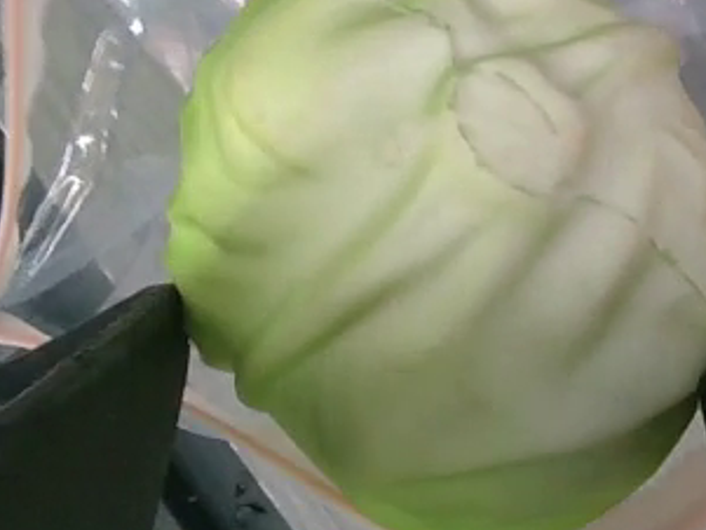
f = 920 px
- Tell me the distance between the camera and pixel <383, 158>. No need to be exact. Answer in a sentence.
- Looking through the camera, pixel <383, 158> is about 0.12 m away.
- Depth estimate for pixel <547, 507>, please. No need to be exact. Answer in a sentence.
- The distance from the camera to pixel <547, 507> is 0.13 m.
- Camera distance of pixel <406, 432>? No need to be exact. Answer in a sentence.
- The range from the camera to pixel <406, 432> is 0.12 m.
- does pixel <503, 474> exceed 0.09 m in distance from the camera
- yes
- Length of the straight line joining pixel <547, 507> and pixel <406, 432>? No need to be exact. Answer in a sentence.
- Measured in 3D, the distance from pixel <547, 507> to pixel <406, 432> is 0.02 m.
- What is the depth value of pixel <435, 378>? No need to be exact. Answer in a sentence.
- Pixel <435, 378> is at a depth of 0.12 m.
- Straight-line distance, pixel <503, 474> to pixel <632, 413>? No need to be exact. Answer in a sentence.
- The 3D distance between pixel <503, 474> and pixel <632, 413> comes to 0.02 m.
- What's the length of the vector from pixel <435, 378> to pixel <439, 80>? No need to be exact. Answer in a sentence.
- Measured in 3D, the distance from pixel <435, 378> to pixel <439, 80> is 0.04 m.
